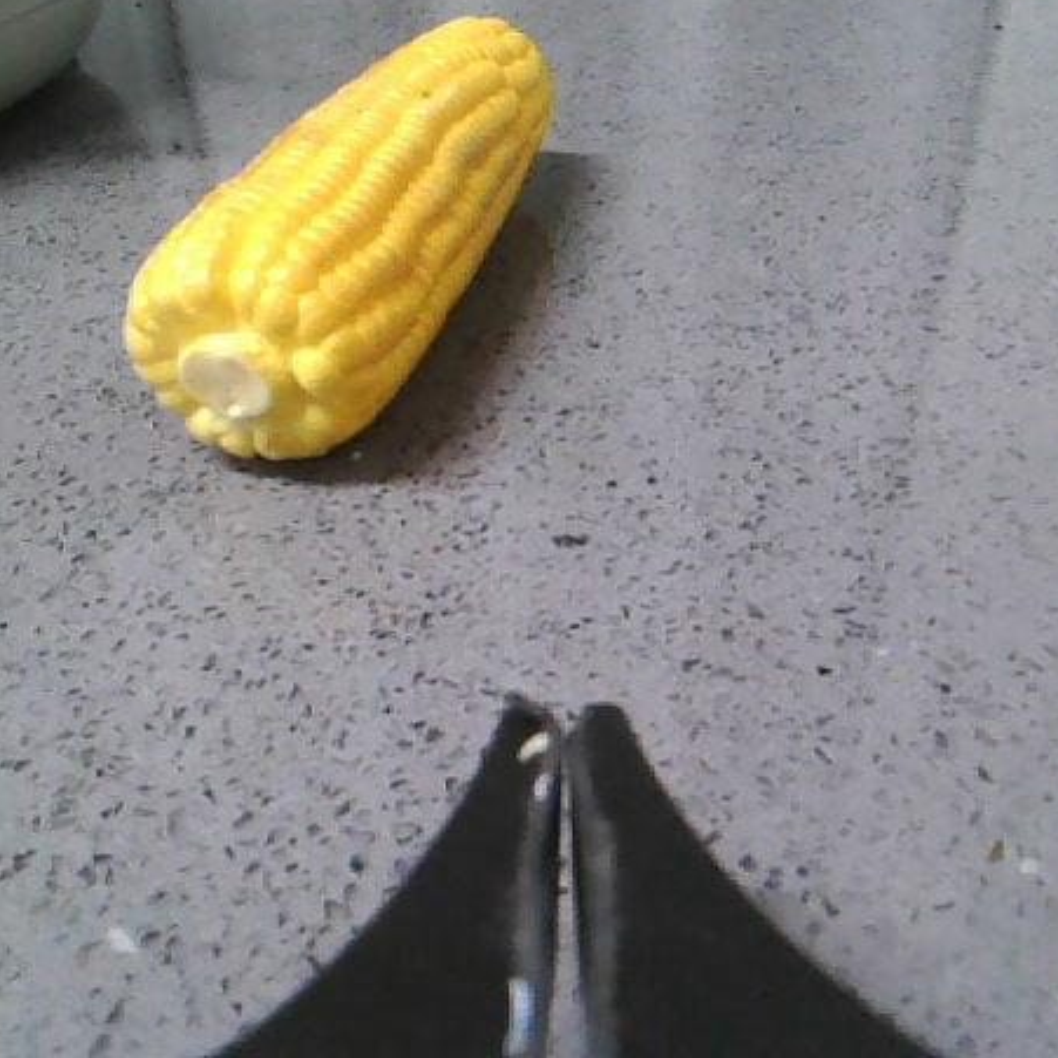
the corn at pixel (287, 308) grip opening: 4.9 cm
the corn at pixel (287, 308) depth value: 19.3 cm
